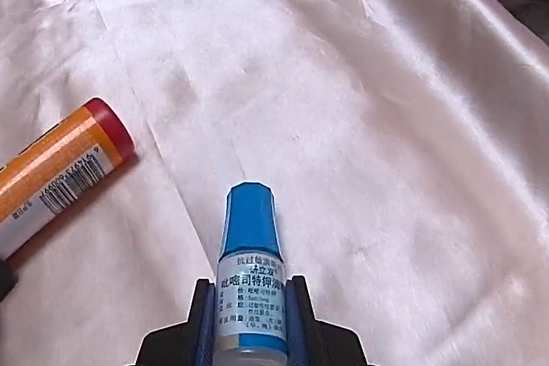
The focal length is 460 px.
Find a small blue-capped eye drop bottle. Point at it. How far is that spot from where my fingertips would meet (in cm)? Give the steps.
Where the fingertips would meet: pixel (248, 308), depth ≈ 12.9 cm
Small blue-capped eye drop bottle: pixel (247, 329), depth ≈ 10.4 cm
Ahead = object depth − fingertip depth = 10.4 − 12.9 = -2.5 cm
Right of the fingertips ≈ 0.0 cm
Down from the fingertips ≈ -0.2 cm
Straight-line distance = √(ahead² + right² + down²) = √((-2.5)² + 0.0² + (-0.2)²) = 2.5 cm
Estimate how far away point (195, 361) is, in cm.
8.5
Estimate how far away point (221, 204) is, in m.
0.157
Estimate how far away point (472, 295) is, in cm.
12.1
